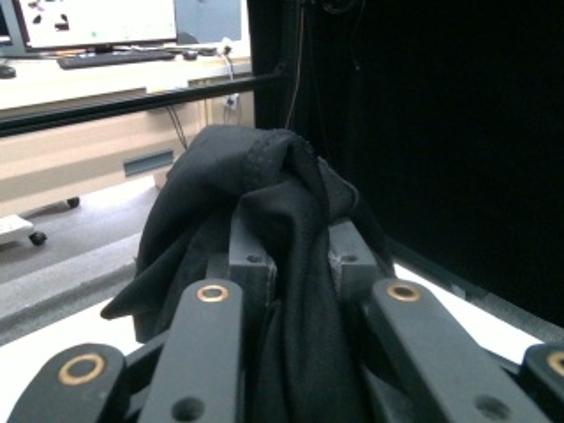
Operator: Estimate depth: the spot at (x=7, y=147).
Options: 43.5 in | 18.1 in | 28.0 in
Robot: 43.5 in
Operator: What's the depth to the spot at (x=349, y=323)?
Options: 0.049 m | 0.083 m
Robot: 0.083 m
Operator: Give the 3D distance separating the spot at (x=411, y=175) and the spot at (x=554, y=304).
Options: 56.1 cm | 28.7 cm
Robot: 56.1 cm
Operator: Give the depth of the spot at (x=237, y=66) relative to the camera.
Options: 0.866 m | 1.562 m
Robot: 1.562 m
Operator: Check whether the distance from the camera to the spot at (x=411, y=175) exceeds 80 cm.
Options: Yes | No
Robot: Yes
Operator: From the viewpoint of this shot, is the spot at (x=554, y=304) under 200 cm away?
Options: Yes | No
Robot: Yes
